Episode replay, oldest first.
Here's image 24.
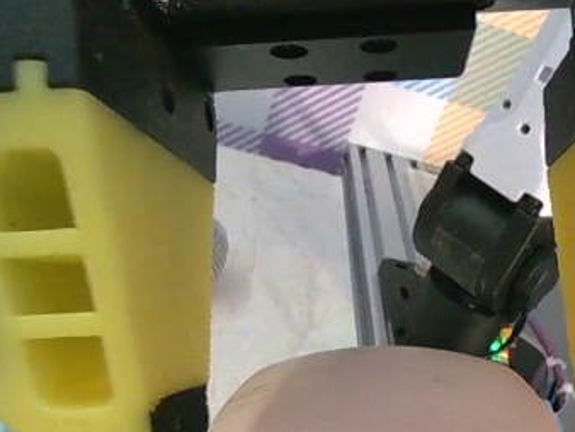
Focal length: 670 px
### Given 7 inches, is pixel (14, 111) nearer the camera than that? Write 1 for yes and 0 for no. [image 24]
1

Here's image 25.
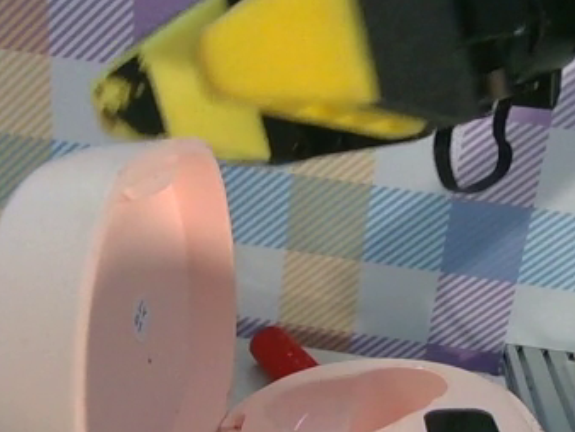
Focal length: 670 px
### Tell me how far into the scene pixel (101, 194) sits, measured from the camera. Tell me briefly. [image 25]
2.3 inches from the camera.

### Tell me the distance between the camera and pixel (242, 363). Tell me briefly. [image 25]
25.7 inches.

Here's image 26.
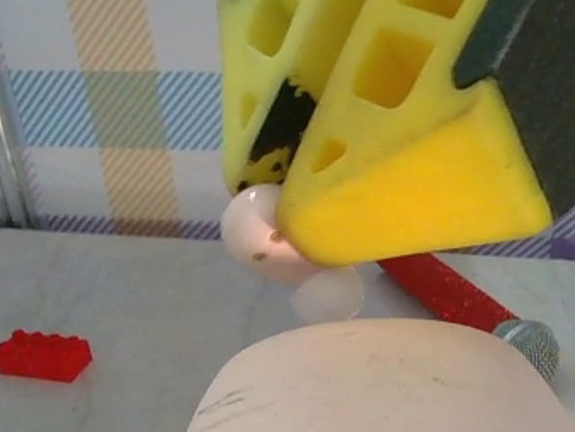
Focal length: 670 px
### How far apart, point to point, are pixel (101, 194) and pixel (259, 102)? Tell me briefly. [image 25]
About 4.0 inches apart.

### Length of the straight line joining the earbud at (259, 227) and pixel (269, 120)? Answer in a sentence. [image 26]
They're about 0.7 inches apart.

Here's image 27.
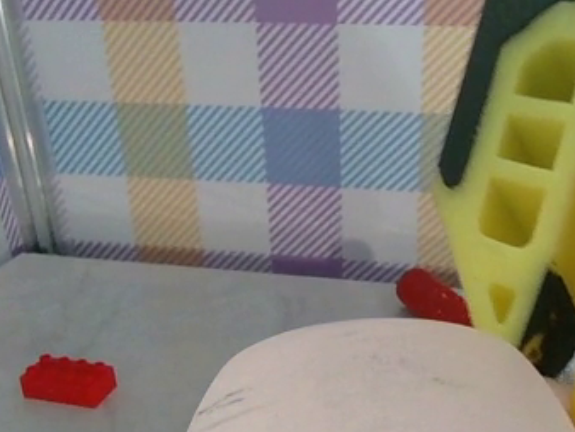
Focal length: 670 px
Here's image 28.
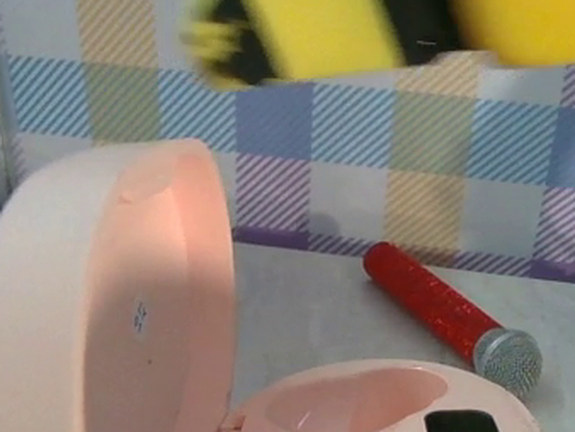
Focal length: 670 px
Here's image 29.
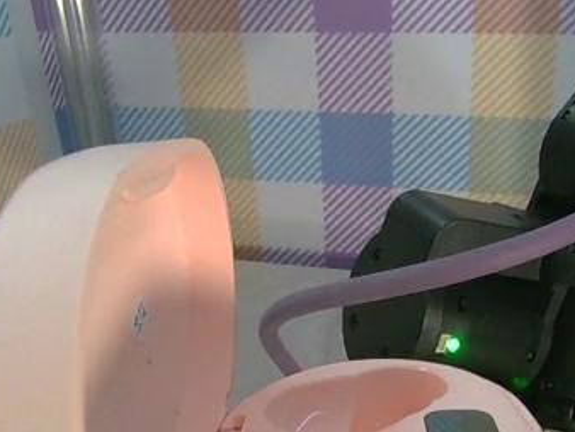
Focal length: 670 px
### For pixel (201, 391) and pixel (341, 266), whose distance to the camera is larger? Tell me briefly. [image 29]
Farther: pixel (341, 266)

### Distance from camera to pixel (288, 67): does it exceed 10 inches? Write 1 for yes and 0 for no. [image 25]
0

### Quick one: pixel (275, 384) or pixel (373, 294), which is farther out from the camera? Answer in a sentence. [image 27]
The more distant is pixel (373, 294).

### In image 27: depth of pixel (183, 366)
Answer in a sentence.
I'd estimate 22.7 inches.

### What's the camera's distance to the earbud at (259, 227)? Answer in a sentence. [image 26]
It's 4.0 inches away.

